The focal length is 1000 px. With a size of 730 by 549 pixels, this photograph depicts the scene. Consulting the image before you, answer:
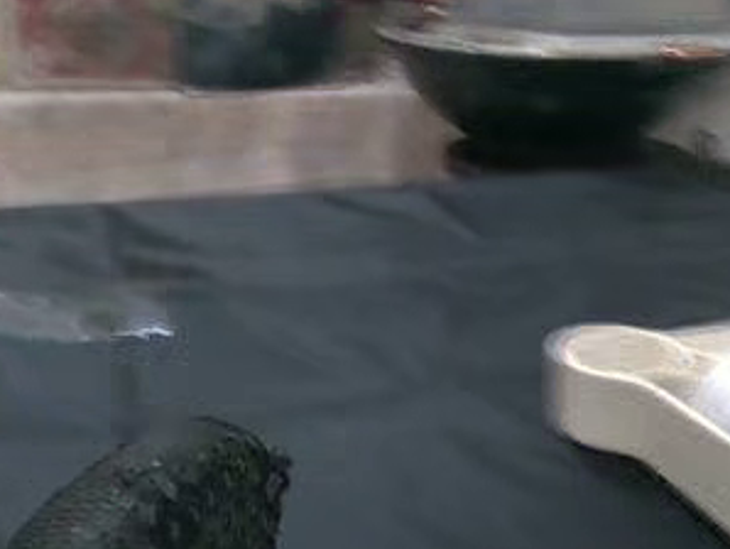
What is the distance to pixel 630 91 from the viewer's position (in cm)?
92.5

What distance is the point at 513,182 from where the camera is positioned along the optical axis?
77.1 cm

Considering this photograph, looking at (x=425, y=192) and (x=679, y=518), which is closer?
(x=679, y=518)

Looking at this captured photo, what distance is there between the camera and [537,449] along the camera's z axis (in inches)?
15.21

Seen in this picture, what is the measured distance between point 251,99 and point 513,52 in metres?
0.377

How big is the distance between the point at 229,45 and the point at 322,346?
74.3 cm

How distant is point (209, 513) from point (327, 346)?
401mm

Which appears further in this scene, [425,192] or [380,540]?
[425,192]

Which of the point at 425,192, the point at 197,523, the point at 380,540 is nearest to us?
the point at 197,523

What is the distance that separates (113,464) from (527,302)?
1.503ft

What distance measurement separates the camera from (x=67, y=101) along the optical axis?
1122mm

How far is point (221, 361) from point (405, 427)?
0.356ft

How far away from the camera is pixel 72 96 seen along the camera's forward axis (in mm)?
1129

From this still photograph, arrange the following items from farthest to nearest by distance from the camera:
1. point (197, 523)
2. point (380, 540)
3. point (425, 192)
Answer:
point (425, 192), point (380, 540), point (197, 523)

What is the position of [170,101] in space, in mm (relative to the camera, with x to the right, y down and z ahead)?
(-206, -186, 1152)

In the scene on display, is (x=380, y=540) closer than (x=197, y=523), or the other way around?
(x=197, y=523)

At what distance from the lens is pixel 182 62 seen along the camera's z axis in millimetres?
1150

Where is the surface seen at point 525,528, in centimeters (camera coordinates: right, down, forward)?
(5.6, 8.8, 33.6)

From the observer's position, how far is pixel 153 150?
1160mm

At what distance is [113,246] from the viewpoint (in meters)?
0.637

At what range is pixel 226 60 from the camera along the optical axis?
1.162 metres

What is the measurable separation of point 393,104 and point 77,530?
1.172 metres

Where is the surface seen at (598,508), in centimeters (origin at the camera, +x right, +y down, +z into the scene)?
(8.4, 8.4, 34.5)
